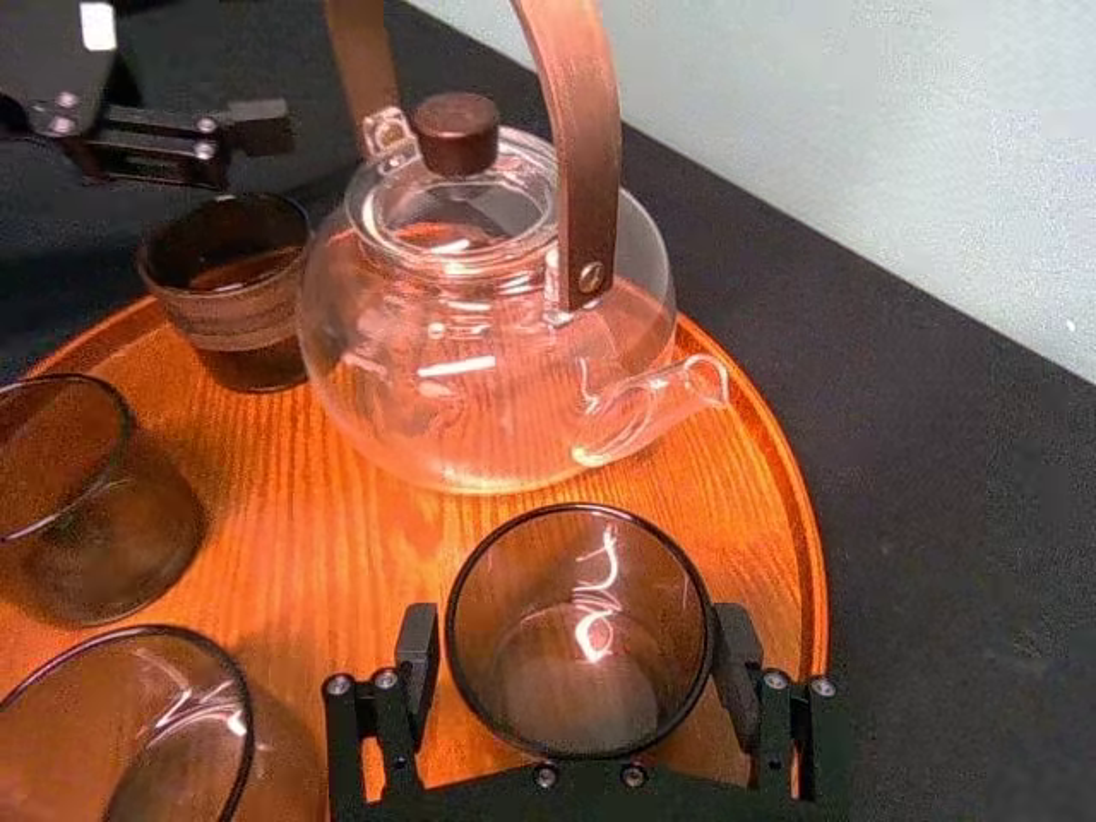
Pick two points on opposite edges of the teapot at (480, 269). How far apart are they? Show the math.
True size ≈ 13.0 cm
Endpoints: (421, 105), (556, 480)
Apparent size = √((556 - 421)² + (480 - 105)²) = 399 px
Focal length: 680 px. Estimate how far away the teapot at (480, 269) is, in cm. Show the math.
Distance = focal length · true size / apparent size = 680 · 13.0 / 399 = 22.2 cm
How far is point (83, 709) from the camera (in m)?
0.175
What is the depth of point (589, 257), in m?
0.188
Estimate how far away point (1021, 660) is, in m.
0.217
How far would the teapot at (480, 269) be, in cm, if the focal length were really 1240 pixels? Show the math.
Distance = focal length · true size / apparent size = 1240 · 13.0 / 399 = 40.4 cm
